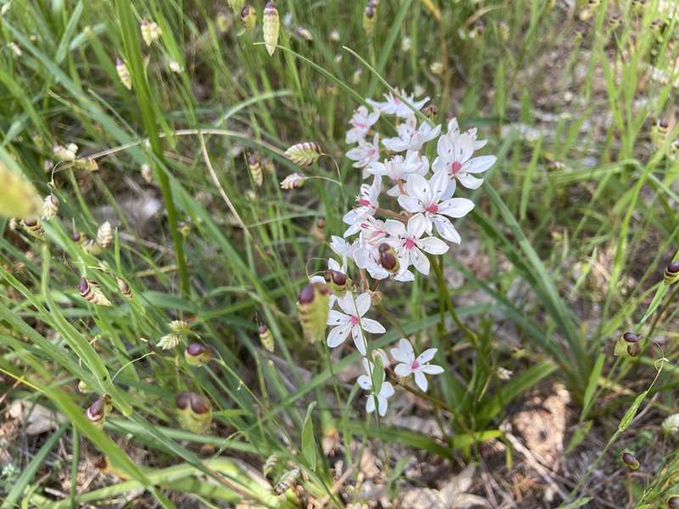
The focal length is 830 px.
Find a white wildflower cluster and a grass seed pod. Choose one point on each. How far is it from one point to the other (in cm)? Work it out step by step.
White wildflower cluster: pixel (396, 228), depth: about 23.6 cm
Grass seed pod: pixel (314, 310), depth: about 19.5 cm
Offset across the image: about 3.0 cm
Depth offset = 23.6 - 19.5 = 4.1 cm
Total distance = sqrt(offset across the image^2 + depth offset^2) = sqrt(3.0^2 + 4.1^2) = 5.1 cm
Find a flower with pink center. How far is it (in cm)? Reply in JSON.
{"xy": [434, 204], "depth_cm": 24.3}
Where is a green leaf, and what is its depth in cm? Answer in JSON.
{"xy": [309, 439], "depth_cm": 24.9}
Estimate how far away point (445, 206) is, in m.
0.246
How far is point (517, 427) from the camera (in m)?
0.333
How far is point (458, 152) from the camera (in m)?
0.256
